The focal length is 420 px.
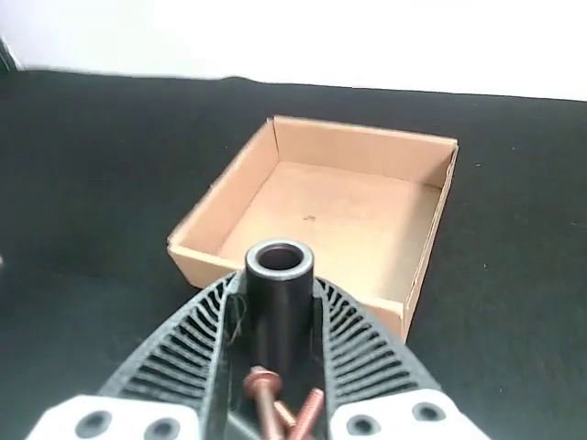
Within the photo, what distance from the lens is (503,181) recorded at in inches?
12.82

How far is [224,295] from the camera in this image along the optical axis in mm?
118

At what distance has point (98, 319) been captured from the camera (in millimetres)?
306

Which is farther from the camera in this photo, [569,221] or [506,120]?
[506,120]

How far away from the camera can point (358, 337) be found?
103 mm

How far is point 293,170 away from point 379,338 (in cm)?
28.4

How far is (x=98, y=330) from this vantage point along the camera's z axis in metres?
0.299

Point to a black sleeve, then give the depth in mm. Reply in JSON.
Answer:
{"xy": [277, 284], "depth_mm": 115}

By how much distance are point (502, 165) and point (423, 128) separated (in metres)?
0.083

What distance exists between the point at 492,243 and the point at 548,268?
0.035 m

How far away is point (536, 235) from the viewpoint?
0.935 feet

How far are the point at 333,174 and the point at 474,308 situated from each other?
16.1 centimetres

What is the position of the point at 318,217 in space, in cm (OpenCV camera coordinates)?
(2.4, 0.3, 33.4)

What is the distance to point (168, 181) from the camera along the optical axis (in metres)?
0.400

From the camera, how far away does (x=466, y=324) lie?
9.86 inches

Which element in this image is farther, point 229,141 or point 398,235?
point 229,141

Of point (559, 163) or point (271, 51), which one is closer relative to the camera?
point (559, 163)

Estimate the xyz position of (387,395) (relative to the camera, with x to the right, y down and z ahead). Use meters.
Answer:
(0.020, 0.038, 0.087)
